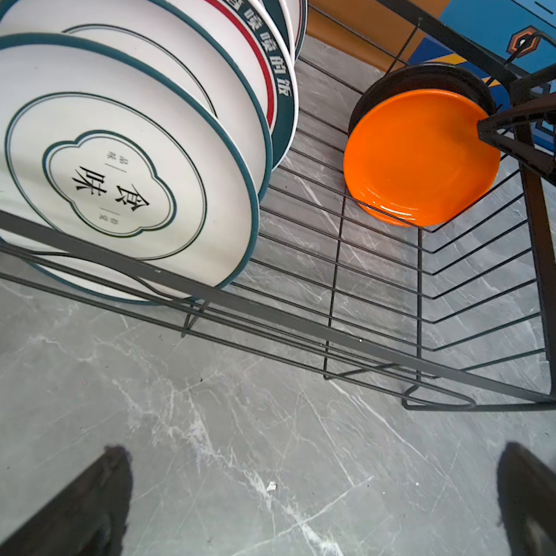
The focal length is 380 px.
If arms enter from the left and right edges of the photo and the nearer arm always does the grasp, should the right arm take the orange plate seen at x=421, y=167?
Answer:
yes
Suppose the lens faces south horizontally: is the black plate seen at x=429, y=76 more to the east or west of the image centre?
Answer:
west
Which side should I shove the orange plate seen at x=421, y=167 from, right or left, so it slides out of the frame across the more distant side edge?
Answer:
right
